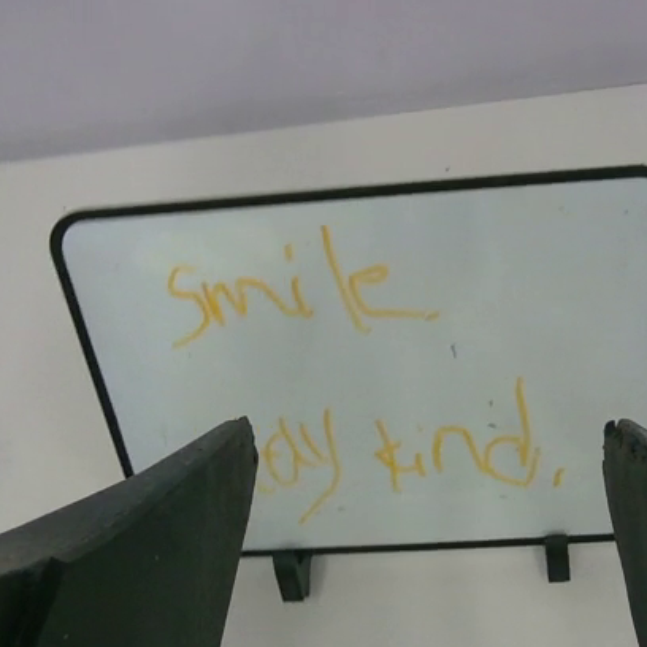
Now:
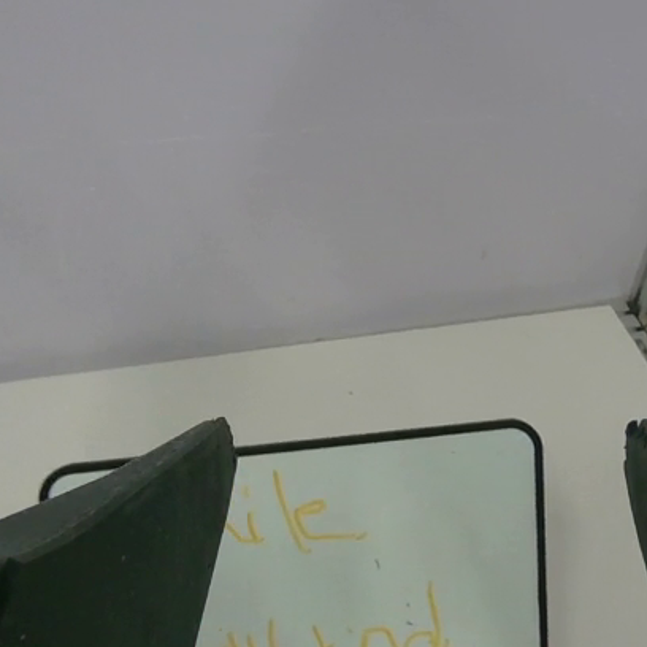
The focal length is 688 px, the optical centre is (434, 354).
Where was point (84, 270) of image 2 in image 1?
[136, 12]
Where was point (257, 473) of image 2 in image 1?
[301, 228]
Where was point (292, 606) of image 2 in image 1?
[351, 394]
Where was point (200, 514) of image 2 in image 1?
on the gripper
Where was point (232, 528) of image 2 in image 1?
[275, 296]
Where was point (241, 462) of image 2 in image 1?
[282, 211]
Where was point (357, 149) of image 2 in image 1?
out of view
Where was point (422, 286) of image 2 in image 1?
[539, 39]
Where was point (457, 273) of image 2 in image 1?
[585, 21]
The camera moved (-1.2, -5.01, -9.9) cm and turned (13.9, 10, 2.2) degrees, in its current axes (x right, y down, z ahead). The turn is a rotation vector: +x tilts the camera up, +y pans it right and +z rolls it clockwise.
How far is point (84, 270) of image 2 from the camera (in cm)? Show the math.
Match in image 1: (136, 12)
Lens distortion: small
Without the rotation = (136, 12) rotated by (-13.9, -10, -2.2) degrees = (4, 193)
Parallax in x = 4 - 84 = -80 px
Pixels from centre = 4 - 434 = -430 px
Depth = (focal length * move right - pixels from centre * move ahead) / parallax = (688 * (-1.2) - (-430) * (-9.9)) / (-80) = (-825.6 - 4257) / (-80) = -5082.6 / (-80) = 63.5 cm
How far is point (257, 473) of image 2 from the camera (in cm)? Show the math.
Match in image 1: (301, 228)
Lens distortion: small
Without the rotation = (301, 228) rotated by (-13.9, -10, -2.2) degrees = (171, 402)
Parallax in x = 171 - 257 = -86 px
Pixels from centre = 171 - 434 = -263 px
Depth = (focal length * move right - pixels from centre * move ahead) / parallax = (688 * (-1.2) - (-263) * (-9.9)) / (-86) = (-825.6 - 2603.7) / (-86) = -3429.3 / (-86) = 39.9 cm
